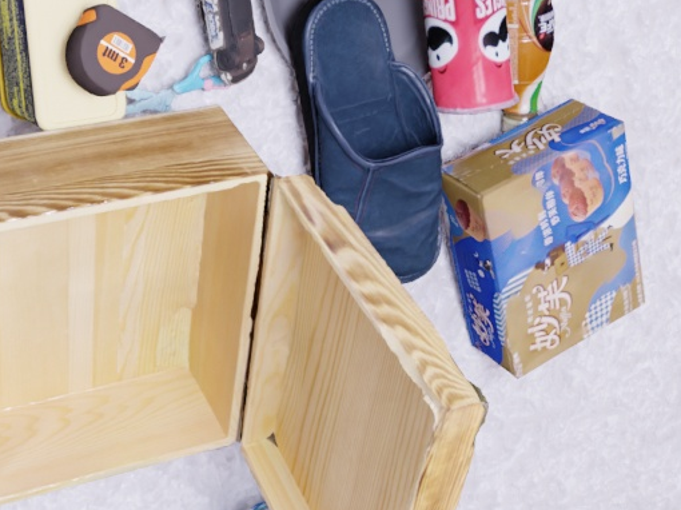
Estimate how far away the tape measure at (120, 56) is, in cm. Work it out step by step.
Opposite edges: (130, 17), (86, 91)
Actual size ≈ 6.0 cm
Size in pixels = sqrt((130 - 86)^2 + (91 - 17)^2) = 86 px
Focal length ≈ 1230 px
Distance from the camera = focal length * actual size / size in pixels = 1230 * 6.0 / 86 = 85.8 cm
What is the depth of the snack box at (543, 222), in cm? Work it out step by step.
Opposite edges: (539, 114), (539, 366)
Actual size ≈ 22.6 cm
Size in pixels = 366 - 114 = 252 px
Distance from the camera = focal length * actual size / size in pixels = 1230 * 22.6 / 252 = 110.3 cm
